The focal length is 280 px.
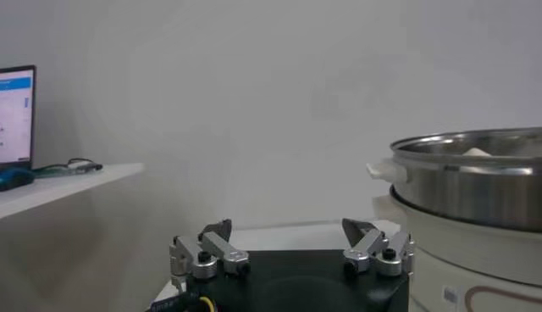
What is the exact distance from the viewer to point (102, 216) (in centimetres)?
75.5

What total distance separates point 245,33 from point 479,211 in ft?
1.926

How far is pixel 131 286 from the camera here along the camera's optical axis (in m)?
0.784

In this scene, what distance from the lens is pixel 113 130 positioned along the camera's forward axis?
71.7cm

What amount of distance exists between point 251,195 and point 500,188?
539 millimetres

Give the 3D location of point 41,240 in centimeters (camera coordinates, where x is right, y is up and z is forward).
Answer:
(-65.4, -23.0, 77.7)

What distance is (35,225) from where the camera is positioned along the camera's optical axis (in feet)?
2.528

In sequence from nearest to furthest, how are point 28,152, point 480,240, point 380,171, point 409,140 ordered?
point 480,240 → point 380,171 → point 409,140 → point 28,152

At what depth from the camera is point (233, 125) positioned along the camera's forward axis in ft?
2.282

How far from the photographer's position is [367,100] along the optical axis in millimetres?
665

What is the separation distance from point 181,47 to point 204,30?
0.069 m

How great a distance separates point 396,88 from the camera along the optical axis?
2.152 ft

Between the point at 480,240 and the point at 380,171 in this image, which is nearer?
the point at 480,240

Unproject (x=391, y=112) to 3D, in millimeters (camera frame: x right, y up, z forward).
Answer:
(283, 111, 665)

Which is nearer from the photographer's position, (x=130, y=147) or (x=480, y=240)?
(x=480, y=240)

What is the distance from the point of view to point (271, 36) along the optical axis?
0.657m

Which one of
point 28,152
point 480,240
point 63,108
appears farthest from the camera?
point 63,108

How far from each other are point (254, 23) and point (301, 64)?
14.8 centimetres

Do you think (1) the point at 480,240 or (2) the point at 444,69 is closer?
(1) the point at 480,240

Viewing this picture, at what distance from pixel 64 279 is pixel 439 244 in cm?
95.6

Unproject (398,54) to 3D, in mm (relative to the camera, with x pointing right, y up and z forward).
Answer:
(291, 242, 644)

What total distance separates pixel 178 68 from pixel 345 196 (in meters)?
0.524

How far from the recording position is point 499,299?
0.276 m
